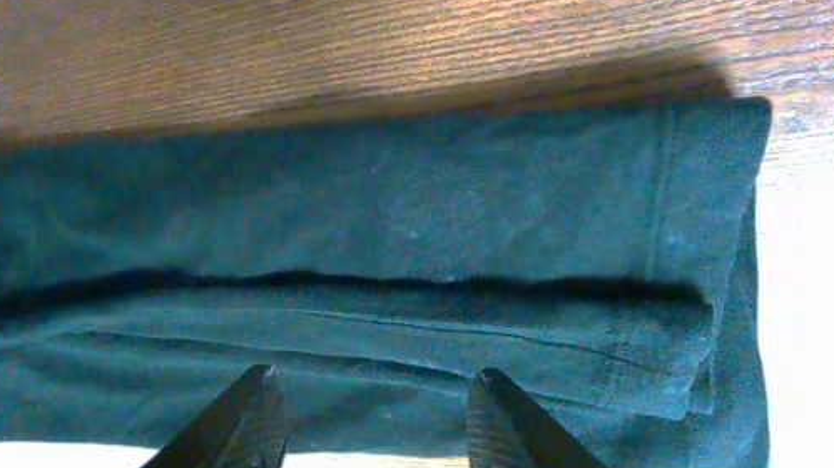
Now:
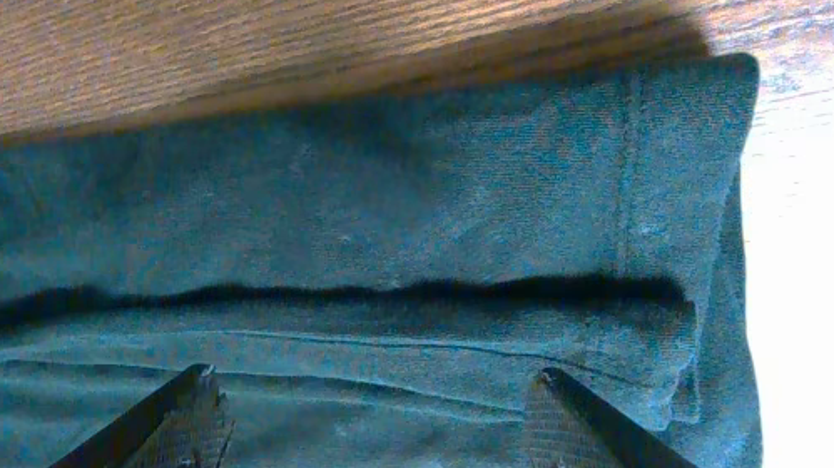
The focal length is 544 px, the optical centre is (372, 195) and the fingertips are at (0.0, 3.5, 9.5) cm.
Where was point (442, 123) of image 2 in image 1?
[506, 139]
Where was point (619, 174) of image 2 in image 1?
[652, 190]
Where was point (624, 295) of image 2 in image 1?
[651, 295]
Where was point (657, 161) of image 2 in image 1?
[685, 181]
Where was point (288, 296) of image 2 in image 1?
[355, 283]
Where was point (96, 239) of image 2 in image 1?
[188, 225]
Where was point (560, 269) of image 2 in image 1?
[597, 270]
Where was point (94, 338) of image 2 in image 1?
[175, 312]
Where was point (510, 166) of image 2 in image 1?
[561, 178]
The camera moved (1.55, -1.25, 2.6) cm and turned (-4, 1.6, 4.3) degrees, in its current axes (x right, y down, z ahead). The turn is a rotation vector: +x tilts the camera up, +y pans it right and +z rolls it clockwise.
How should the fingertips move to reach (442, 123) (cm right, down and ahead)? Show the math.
In image 1: (506, 139)
Lens distortion: small
Without the rotation = (506, 139) rotated by (4, -1.6, -4.3) degrees = (485, 91)
Parallax in x = 485 - 442 = 43 px
Pixels from centre = 485 - 372 = 113 px
Depth = (focal length * move right - pixels from centre * move ahead) / parallax = (544 * 1.55 - 113 * 2.6) / 43 = (843.2 - 293.8) / 43 = 549.4 / 43 = 12.8 cm
Right of the camera = (x - centre x) * depth / focal length = (442 - 372) * 12.8 / 544 = 1.6 cm
Down from the camera = (y - centre y) * depth / focal length = (123 - 195) * 12.8 / 544 = -1.7 cm
Offset = (right, down, depth) - fingertips = (1.6, -1.7, 12.8) - (0.0, 3.5, 9.5) = (1.6, -5.2, 3.3) cm
If I closed now, would that point be between the fingertips? no
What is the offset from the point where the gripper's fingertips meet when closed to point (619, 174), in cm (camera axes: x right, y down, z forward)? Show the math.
In image 1: (652, 190)
Lens distortion: small
Without the rotation = (652, 190) rotated by (4, -1.6, -4.3) degrees = (632, 132)
Parallax in y = 132 - 174 = -42 px
Pixels from centre = 132 - 195 = -63 px
Depth = (focal length * move down - pixels from centre * move ahead) / parallax = (544 * (-1.25) - (-63) * 2.6) / (-42) = (-680 - (-163.8)) / (-42) = -516.2 / (-42) = 12.3 cm
Right of the camera = (x - centre x) * depth / focal length = (619 - 372) * 12.3 / 544 = 5.6 cm
Down from the camera = (y - centre y) * depth / focal length = (174 - 195) * 12.3 / 544 = -0.5 cm
Offset = (right, down, depth) - fingertips = (5.6, -0.5, 12.3) - (0.0, 3.5, 9.5) = (5.6, -4.0, 2.8) cm
If I closed now, would that point be between the fingertips? no
